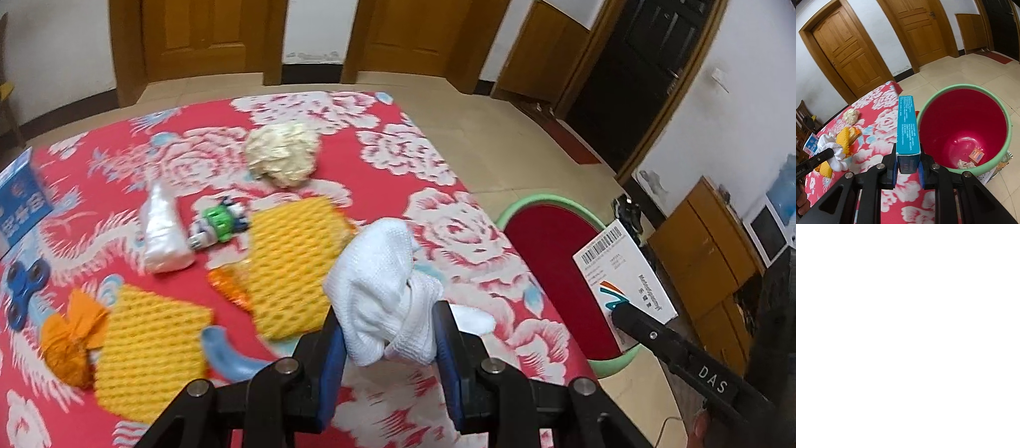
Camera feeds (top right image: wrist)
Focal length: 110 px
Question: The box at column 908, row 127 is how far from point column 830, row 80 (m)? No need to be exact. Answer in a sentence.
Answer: The box at column 908, row 127 lies at a distance from point column 830, row 80 of about 1.96 meters.

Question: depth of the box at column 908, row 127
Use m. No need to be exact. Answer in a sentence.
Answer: The depth of the box at column 908, row 127 is 0.10 meters.

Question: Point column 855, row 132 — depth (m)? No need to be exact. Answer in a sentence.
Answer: Point column 855, row 132 lies at roughly 0.27 meters from the camera.

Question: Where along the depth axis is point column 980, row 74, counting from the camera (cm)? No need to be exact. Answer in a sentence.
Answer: Point column 980, row 74 is at a depth of 110 centimeters.

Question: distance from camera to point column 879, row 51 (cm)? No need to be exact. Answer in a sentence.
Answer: The camera is separated from point column 879, row 51 by 139 centimeters.

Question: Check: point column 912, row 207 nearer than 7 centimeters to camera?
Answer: no

